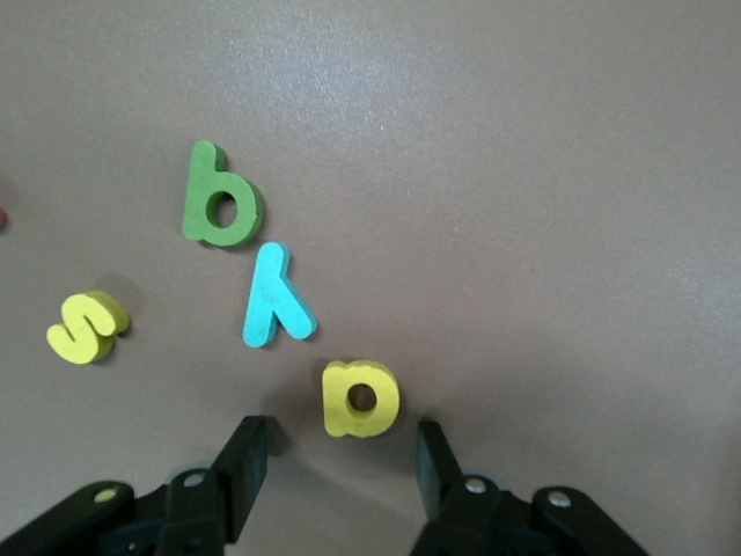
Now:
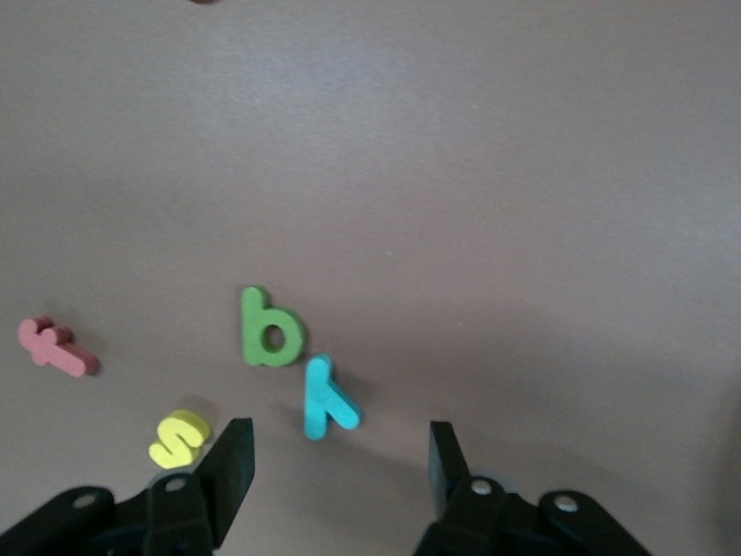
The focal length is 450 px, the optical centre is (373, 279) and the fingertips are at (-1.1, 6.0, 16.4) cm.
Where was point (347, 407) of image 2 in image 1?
[300, 311]
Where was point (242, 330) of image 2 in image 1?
[185, 193]
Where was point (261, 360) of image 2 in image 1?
[202, 235]
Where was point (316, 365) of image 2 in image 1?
[270, 252]
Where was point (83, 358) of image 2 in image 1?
out of view
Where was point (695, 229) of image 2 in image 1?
out of view
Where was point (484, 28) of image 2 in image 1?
out of view
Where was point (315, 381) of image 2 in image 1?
[266, 272]
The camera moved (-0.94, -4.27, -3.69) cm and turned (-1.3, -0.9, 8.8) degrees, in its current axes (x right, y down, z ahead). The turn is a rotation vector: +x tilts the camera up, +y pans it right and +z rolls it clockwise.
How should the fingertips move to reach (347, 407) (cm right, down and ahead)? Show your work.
Match in image 1: (300, 311)
Lens distortion: small
With the camera's turn undone = (300, 311) rotated by (1.3, 0.9, -8.8) degrees = (312, 311)
Disparity in y = 311 - 407 = -96 px
Pixels from centre = 311 - 279 = 32 px
Depth = (focal length * move down - pixels from centre * move ahead) / disparity = (450 * (-4.27) - 32 * (-3.69)) / (-96) = (-1921.5 - (-118.08)) / (-96) = -1803.42 / (-96) = 18.8 cm
Right of the camera = (x - centre x) * depth / focal length = (347 - 373) * 18.8 / 450 = -1.1 cm
Down from the camera = (y - centre y) * depth / focal length = (407 - 279) * 18.8 / 450 = 5.3 cm
Offset = (right, down, depth) - fingertips = (-1.1, 5.3, 18.8) - (-1.1, 6.0, 16.4) = (0.0, -0.7, 2.4) cm
If I closed now, would that point be between the fingertips? no
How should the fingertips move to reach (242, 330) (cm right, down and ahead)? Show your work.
Match in image 1: (185, 193)
Lens distortion: small
With the camera's turn undone = (185, 193) rotated by (1.3, 0.9, -8.8) degrees = (181, 212)
Disparity in y = 212 - 330 = -118 px
Pixels from centre = 212 - 279 = -67 px
Depth = (focal length * move down - pixels from centre * move ahead) / disparity = (450 * (-4.27) - (-67) * (-3.69)) / (-118) = (-1921.5 - 247.23) / (-118) = -2168.73 / (-118) = 18.4 cm
Right of the camera = (x - centre x) * depth / focal length = (242 - 373) * 18.4 / 450 = -5.4 cm
Down from the camera = (y - centre y) * depth / focal length = (330 - 279) * 18.4 / 450 = 2.1 cm
Offset = (right, down, depth) - fingertips = (-5.4, 2.1, 18.4) - (-1.1, 6.0, 16.4) = (-4.3, -3.9, 2.0) cm
If I closed now, would that point be between the fingertips? no
